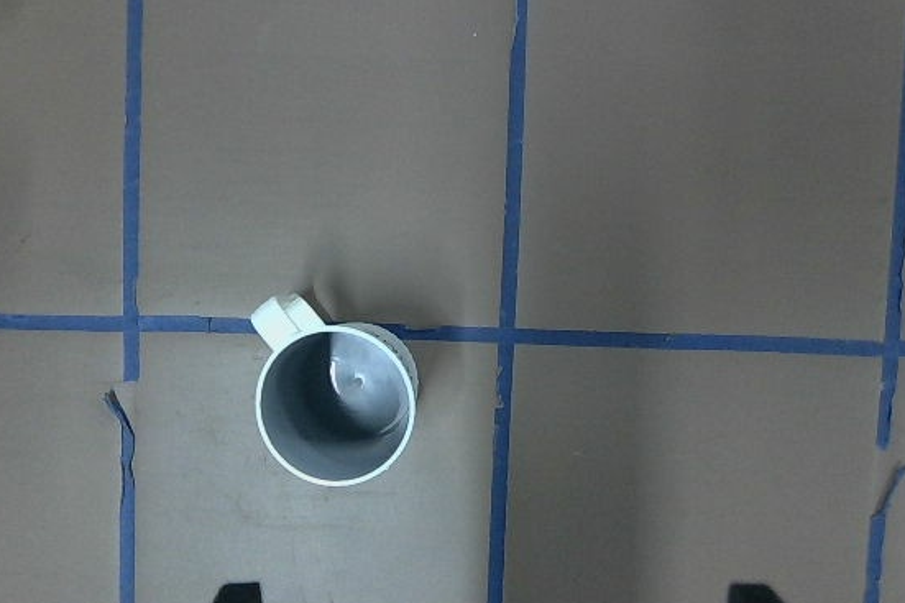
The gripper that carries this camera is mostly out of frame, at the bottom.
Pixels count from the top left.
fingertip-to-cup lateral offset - Left: 3 inches
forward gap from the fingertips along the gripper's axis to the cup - 13 inches
